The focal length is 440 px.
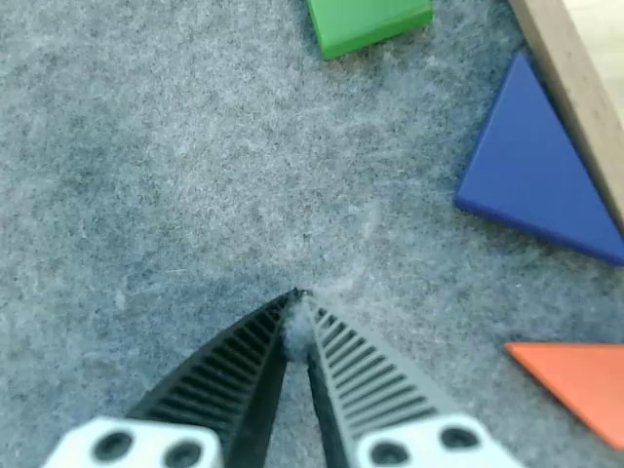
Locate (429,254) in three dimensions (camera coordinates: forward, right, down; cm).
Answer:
(12.9, 3.4, 0.6)

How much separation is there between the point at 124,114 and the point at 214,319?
7.7 cm

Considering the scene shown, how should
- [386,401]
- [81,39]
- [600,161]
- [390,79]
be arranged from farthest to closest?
[81,39] → [390,79] → [600,161] → [386,401]

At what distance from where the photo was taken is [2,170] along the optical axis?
6.25 inches

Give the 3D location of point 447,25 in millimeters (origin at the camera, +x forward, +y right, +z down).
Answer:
(135, 41, -64)

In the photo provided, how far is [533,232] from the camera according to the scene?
0.118 meters

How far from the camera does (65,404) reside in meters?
0.145

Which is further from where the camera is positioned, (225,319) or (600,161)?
(225,319)

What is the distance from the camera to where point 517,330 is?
12.3cm

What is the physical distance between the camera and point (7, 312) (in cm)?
15.2

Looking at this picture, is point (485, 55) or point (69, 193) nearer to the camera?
point (485, 55)

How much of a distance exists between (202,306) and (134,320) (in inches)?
0.94

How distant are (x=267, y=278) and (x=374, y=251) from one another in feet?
0.112

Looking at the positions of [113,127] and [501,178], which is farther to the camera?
[113,127]

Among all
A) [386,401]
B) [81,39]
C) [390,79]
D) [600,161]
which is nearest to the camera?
[386,401]

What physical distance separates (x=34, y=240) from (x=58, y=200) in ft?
0.053

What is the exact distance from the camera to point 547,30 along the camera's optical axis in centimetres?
12.1

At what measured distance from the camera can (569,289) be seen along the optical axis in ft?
0.399

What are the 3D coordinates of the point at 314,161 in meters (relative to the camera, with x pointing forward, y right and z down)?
(0.138, 0.001, -0.023)

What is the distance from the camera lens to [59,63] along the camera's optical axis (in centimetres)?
15.9

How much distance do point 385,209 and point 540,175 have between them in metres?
0.042

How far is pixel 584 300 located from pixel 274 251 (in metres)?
0.089

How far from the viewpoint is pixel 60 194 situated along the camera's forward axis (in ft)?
0.503
